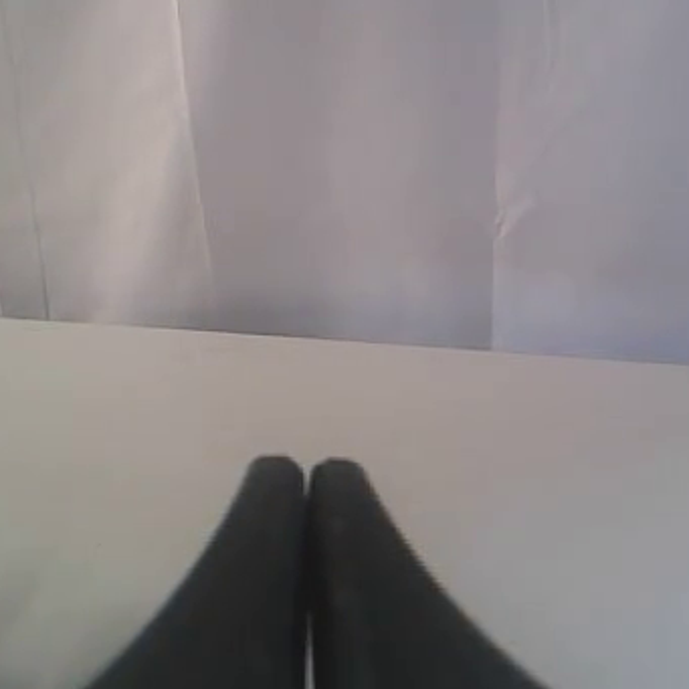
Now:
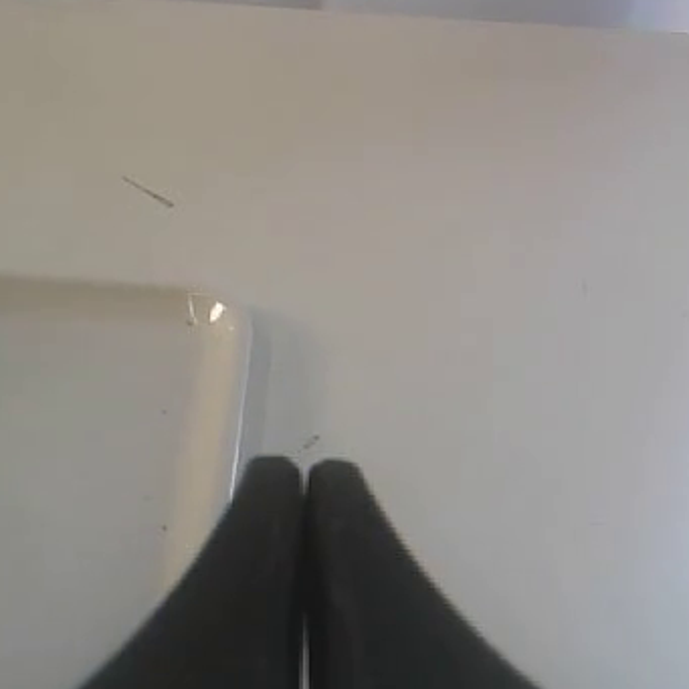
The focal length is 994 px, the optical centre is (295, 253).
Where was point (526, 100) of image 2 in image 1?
[681, 457]
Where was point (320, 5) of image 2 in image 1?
[492, 335]
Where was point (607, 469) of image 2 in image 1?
out of view
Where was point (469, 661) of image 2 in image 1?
on the gripper
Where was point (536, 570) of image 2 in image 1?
out of view
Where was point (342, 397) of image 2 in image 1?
out of view
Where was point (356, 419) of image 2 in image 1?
out of view
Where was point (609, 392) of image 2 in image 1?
out of view
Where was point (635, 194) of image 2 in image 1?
out of view
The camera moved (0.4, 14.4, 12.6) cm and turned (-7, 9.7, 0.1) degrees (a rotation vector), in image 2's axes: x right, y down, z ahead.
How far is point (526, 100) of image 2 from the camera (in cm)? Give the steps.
In image 1: (681, 457)
Lens distortion: small
Corrected for the turn = (681, 457) rotated by (7, -9.7, -0.1) degrees = (493, 325)
Shift in y = 325 − 100 = 225 px
Pixels from centre = 325 − 253 = 72 px
Depth = (focal length × move down − pixels from centre × move ahead) / shift = (994 × 14.4 − 72 × 12.6) / 225 = (14313.6 − 907.2) / 225 = 13406.4 / 225 = 59.6 cm
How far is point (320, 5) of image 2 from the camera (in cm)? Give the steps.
In image 1: (492, 335)
Lens distortion: small
Corrected for the turn = (492, 335) rotated by (7, -9.7, -0.1) degrees = (321, 212)
Shift in y = 212 − 5 = 207 px
Pixels from centre = 212 − 253 = -41 px
Depth = (focal length × move down − pixels from centre × move ahead) / shift = (994 × 14.4 − (-41) × 12.6) / 207 = (14313.6 − (-516.6)) / 207 = 14830.2 / 207 = 71.6 cm
